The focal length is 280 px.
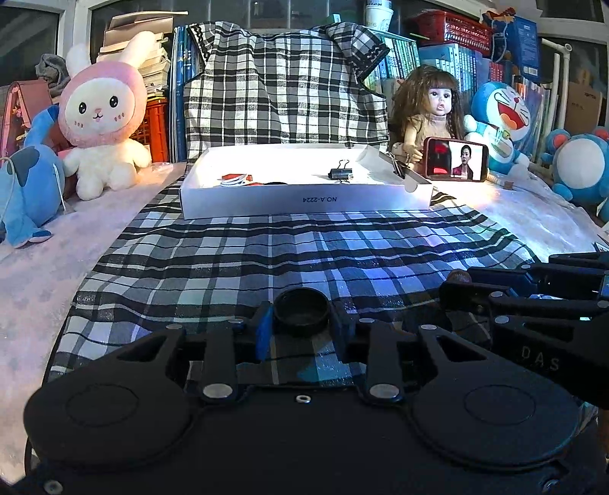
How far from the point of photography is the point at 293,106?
50.0 centimetres

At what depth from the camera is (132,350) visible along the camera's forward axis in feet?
0.234

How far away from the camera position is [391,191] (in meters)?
0.320

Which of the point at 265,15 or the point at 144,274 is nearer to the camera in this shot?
the point at 144,274

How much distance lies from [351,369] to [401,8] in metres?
1.029

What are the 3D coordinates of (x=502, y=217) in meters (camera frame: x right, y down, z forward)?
(0.295, -0.033, 0.343)

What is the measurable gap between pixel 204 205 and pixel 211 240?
0.167 ft

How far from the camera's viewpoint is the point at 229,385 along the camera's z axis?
0.061 meters

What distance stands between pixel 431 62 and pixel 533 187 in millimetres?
386

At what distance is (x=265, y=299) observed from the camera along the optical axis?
195mm

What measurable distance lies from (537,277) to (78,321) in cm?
31.4

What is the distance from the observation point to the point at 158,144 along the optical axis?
1.630 feet

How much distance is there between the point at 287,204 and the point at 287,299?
0.511 ft

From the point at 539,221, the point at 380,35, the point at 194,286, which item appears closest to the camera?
the point at 194,286

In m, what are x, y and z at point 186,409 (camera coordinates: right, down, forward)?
(-0.025, 0.037, 0.050)

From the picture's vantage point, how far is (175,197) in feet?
1.174

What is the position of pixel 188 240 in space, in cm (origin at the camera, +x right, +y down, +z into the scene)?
(-11.0, 0.1, 26.1)

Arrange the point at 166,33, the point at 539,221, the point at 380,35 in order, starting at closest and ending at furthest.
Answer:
the point at 539,221, the point at 166,33, the point at 380,35

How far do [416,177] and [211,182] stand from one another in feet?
0.964

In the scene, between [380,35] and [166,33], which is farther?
[380,35]

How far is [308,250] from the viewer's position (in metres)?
0.248

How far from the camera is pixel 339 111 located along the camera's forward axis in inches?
20.69

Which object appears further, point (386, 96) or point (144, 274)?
point (386, 96)
